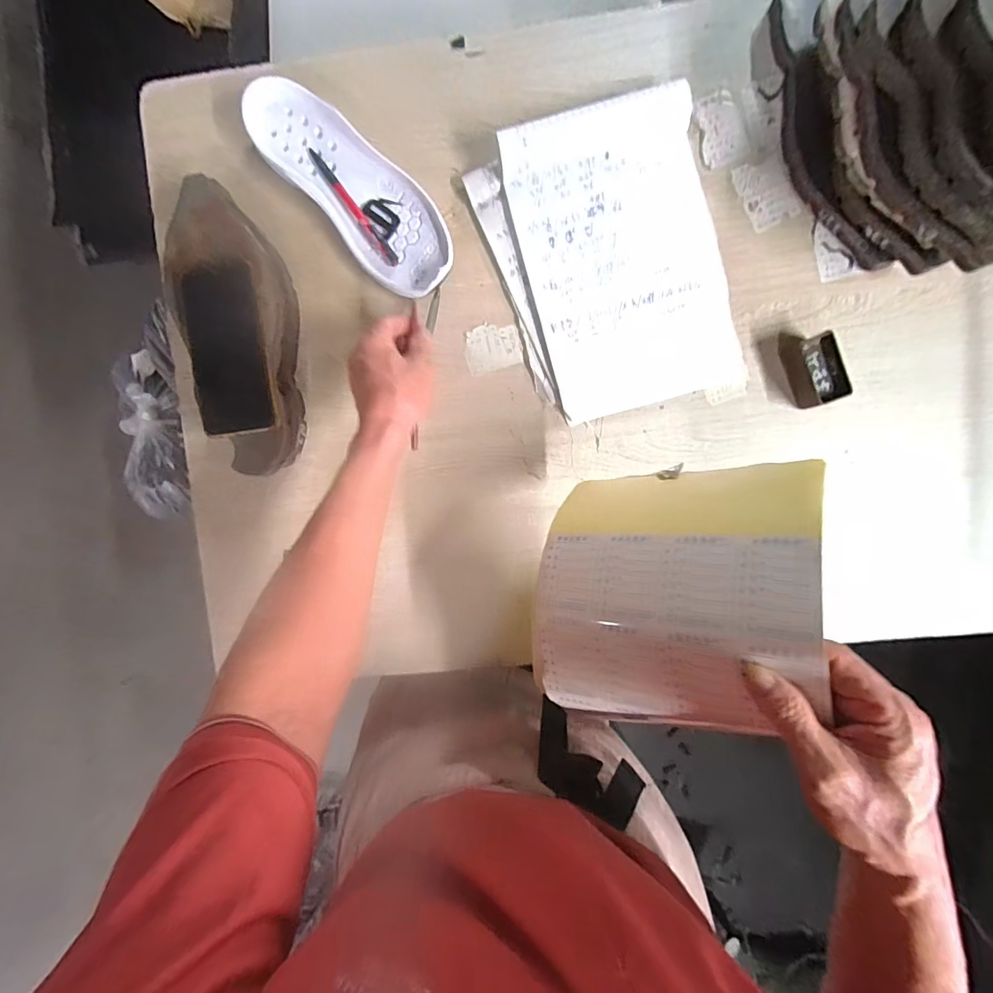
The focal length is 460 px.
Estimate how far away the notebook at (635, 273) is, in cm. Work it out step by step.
Opposite edges: (589, 104), (661, 402)
Real size ~ 31.6 cm
Apparent size = sqrt((661 - 589)**2 + (402 - 104)**2) = 307 px
Depth = focal length * real size / apparent size = 460 * 31.6 / 307 = 47.3 cm
